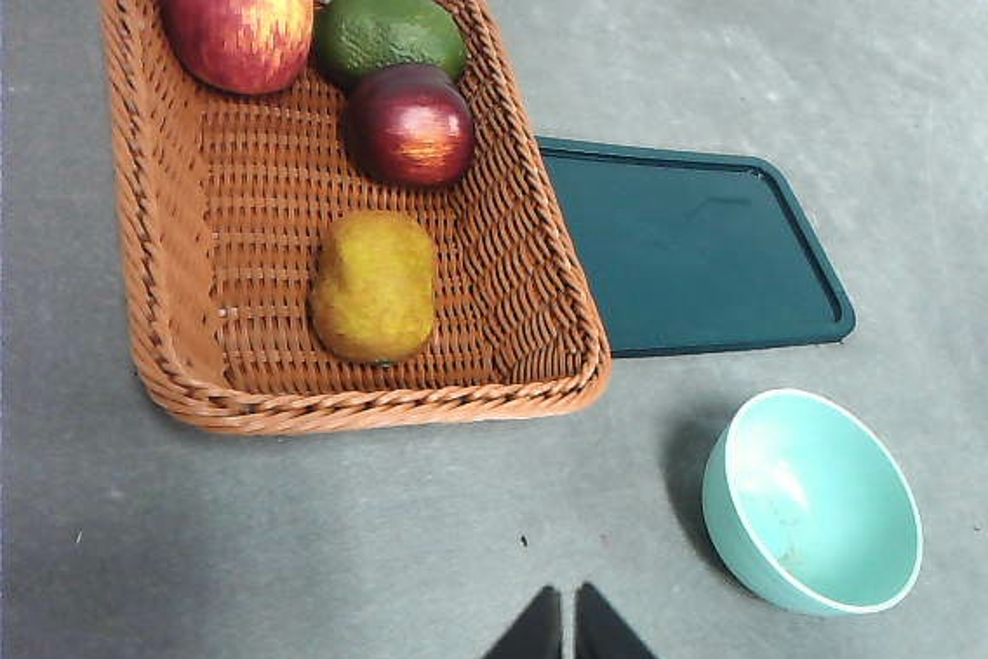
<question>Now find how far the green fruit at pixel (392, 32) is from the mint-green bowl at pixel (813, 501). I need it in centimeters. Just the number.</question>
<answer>34.5</answer>
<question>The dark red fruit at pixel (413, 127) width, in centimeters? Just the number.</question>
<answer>6.7</answer>
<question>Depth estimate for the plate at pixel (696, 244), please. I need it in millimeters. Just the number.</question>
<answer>537</answer>
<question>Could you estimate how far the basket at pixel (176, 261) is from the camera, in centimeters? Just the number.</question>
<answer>31.8</answer>
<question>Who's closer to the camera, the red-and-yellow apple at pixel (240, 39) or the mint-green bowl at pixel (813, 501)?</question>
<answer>red-and-yellow apple</answer>
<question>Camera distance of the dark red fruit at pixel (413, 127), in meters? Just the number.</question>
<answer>0.390</answer>
